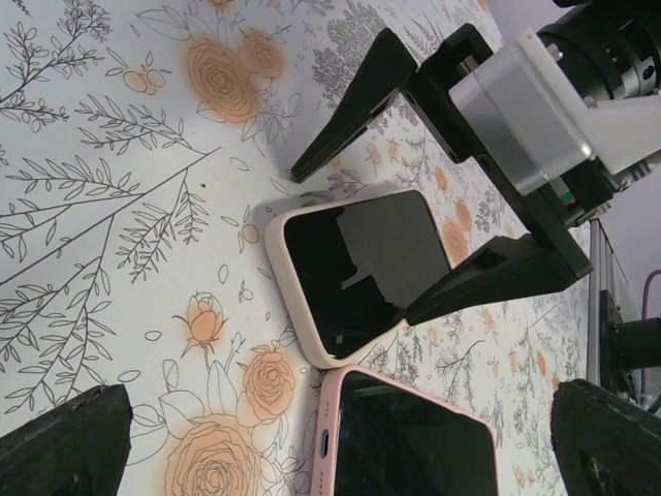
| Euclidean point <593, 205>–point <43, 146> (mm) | 179 |
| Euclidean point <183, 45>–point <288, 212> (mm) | 90 |
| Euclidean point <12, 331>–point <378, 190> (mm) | 216 |
